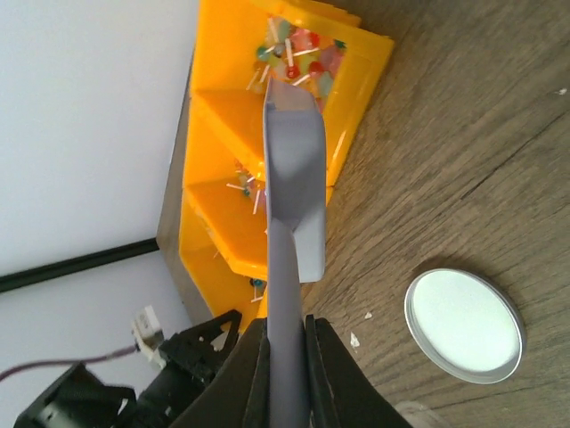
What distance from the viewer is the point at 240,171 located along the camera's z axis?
0.43 metres

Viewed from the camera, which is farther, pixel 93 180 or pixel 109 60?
pixel 93 180

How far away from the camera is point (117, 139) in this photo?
1.996 feet

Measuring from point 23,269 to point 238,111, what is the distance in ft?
2.37

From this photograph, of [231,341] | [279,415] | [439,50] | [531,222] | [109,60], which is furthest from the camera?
[109,60]

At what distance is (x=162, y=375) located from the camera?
1.180 ft

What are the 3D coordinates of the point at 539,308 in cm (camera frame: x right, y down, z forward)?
(16.0, 5.9, 21.5)

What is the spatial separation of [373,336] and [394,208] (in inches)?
5.28

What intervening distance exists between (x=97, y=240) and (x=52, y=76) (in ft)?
1.47

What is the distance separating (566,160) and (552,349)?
11.7cm

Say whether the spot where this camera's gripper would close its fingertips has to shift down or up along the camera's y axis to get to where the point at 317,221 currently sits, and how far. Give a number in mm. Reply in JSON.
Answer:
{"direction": "up", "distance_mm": 31}

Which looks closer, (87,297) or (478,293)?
(478,293)

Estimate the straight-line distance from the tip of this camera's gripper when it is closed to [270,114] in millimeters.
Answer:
81

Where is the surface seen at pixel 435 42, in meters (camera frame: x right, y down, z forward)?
(0.102, -0.114, 0.230)

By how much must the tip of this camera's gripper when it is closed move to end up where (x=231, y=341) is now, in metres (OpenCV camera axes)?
(-0.062, 0.114, 0.307)

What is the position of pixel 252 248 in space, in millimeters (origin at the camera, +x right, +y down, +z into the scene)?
(-34, 38, 388)

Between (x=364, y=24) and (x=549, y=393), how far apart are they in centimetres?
28.8

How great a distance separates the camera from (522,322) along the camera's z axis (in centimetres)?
22.3

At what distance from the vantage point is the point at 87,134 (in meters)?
0.57

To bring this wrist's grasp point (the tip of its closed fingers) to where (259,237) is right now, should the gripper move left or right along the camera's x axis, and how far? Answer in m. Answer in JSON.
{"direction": "left", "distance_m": 0.029}

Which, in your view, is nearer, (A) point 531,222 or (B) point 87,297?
(A) point 531,222

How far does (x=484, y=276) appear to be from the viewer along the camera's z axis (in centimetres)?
23.8

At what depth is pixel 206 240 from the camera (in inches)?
20.34

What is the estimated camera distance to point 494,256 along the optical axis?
229 millimetres

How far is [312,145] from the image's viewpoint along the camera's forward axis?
0.13 meters

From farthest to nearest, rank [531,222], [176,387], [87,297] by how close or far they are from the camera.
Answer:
[87,297], [176,387], [531,222]

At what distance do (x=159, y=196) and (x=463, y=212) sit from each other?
0.70 metres
